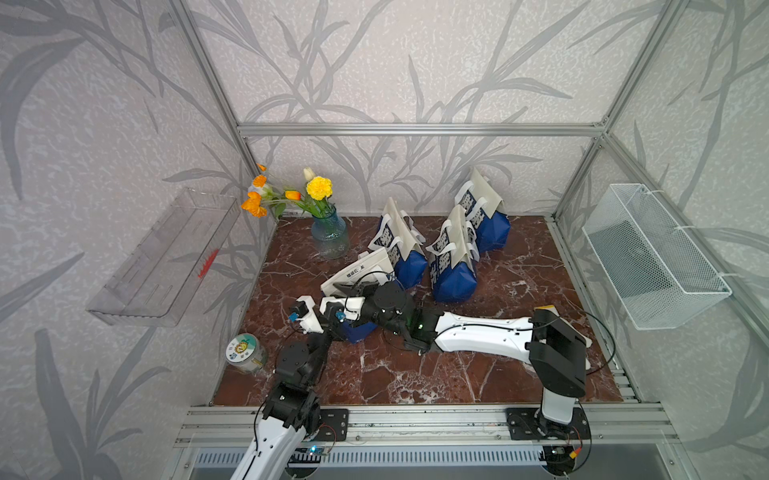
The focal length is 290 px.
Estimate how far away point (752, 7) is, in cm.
57.9
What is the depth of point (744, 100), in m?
0.593
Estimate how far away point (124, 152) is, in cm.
60.2
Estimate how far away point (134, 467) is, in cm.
62.3
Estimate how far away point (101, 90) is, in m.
0.556
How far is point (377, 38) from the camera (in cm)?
78.8
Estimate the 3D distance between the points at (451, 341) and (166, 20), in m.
0.983
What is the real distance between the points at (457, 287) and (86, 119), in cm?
90.6
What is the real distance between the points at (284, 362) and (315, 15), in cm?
82.7
